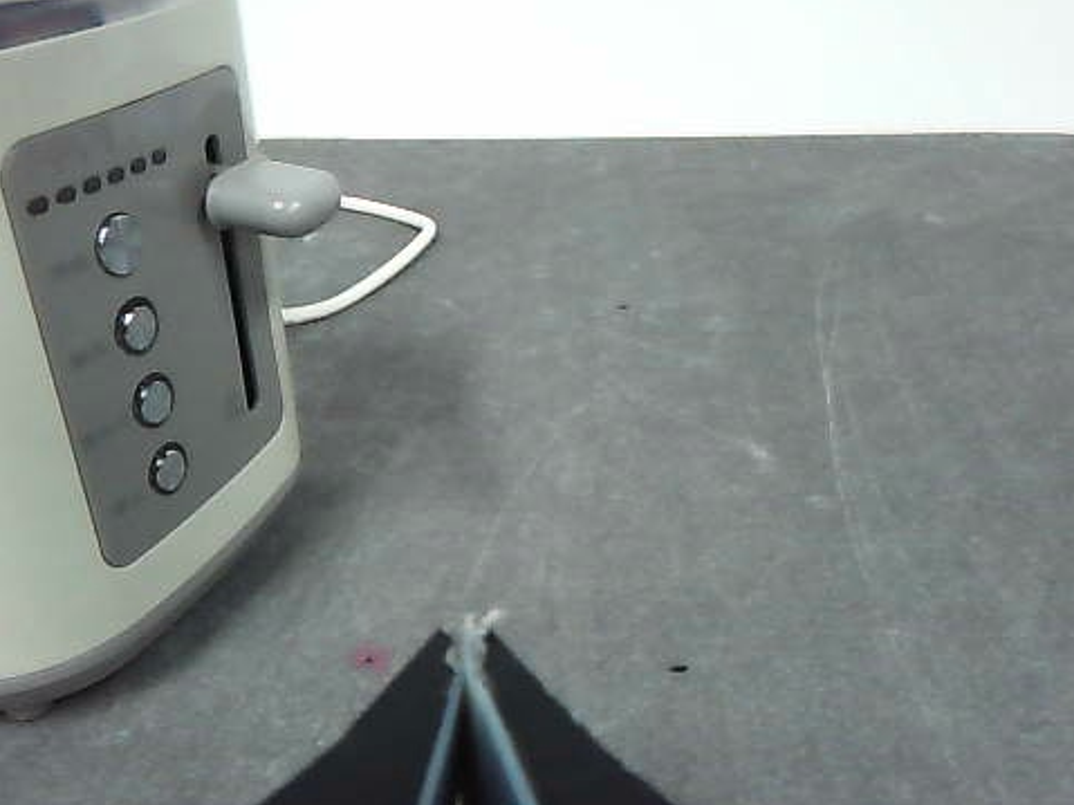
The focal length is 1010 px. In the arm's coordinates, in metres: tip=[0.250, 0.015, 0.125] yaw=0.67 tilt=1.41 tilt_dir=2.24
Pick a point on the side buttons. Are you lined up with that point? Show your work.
Side buttons: at (137, 326)
Where the gripper would land if lowered straight down: below the picture
Gap right in the picture ≈ -0.083 m
Gap up in the picture ≈ 0.126 m
Picture right, in the arm's axes = (cos(yaw), sin(yaw)) = (cos(0.67), sin(0.67)) = (0.784, 0.621)
Picture up, in the arm's axes = (-sin(yaw), cos(yaw)) = (-0.621, 0.784)
Move = gap right * picture right + gap up * picture up = -0.083 * (0.784, 0.621) + 0.126 * (-0.621, 0.784) = (-0.143, 0.047) m
Target = tip + move = (0.250, 0.015) + (-0.143, 0.047) = (0.107, 0.062) m
Length of the move = sqrt((-0.143)^2 + 0.047^2) = 0.151 m
Lined up (within 0.02 m)? 0.151 >= 0.02, so no
